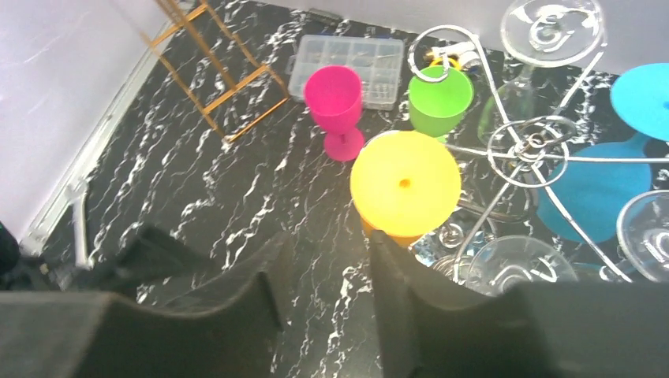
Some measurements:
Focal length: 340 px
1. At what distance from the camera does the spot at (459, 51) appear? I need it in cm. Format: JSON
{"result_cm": 64.7}
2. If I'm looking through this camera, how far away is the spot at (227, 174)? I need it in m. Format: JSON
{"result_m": 0.649}
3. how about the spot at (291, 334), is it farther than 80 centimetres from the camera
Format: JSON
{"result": false}
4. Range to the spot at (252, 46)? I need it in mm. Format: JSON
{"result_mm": 743}
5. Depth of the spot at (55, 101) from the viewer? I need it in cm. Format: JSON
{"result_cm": 69.2}
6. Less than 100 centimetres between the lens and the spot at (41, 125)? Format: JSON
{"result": true}
